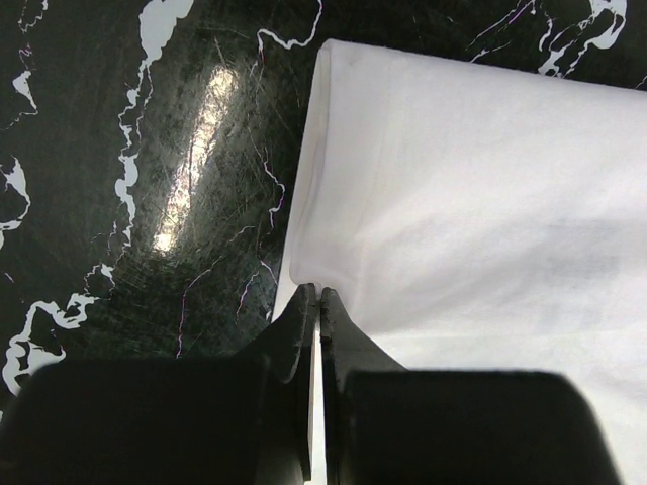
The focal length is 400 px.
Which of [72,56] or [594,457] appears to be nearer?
[594,457]

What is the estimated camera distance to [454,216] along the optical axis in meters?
0.149

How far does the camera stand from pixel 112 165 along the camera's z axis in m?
0.144

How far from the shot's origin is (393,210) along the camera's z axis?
5.73 inches

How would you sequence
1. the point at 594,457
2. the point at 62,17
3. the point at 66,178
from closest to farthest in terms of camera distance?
the point at 594,457 < the point at 62,17 < the point at 66,178

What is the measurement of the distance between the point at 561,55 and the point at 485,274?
3.34 inches

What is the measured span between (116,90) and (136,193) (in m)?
0.037

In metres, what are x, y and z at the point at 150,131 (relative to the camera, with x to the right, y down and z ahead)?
(-0.063, -0.041, 0.140)

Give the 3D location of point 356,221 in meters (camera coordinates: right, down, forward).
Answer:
(0.012, -0.009, 0.147)

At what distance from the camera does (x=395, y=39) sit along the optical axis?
132 mm

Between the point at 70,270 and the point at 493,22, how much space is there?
0.185 m

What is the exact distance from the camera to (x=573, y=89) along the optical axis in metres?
0.139

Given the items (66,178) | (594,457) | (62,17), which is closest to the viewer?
(594,457)

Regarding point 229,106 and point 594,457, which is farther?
point 229,106

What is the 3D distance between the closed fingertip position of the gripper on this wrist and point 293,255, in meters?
0.020

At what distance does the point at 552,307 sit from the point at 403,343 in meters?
0.068

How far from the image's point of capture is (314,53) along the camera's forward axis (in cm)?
13.3

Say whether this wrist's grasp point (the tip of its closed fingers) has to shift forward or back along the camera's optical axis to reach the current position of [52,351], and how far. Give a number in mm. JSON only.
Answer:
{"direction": "forward", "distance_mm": 27}

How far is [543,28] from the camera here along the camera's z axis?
0.134 m

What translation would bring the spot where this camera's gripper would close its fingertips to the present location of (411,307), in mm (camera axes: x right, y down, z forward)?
(38, 7, 16)

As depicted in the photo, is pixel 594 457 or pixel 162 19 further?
pixel 162 19

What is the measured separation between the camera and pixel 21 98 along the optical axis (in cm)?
13.3

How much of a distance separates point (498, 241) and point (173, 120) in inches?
5.20

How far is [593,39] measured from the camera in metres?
0.136

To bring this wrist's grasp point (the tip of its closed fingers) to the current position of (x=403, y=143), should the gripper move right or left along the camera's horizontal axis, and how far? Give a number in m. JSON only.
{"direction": "right", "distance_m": 0.029}

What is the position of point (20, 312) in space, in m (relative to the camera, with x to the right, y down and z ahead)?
(-0.131, 0.029, 0.167)

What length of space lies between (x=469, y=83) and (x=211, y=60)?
8.7 centimetres
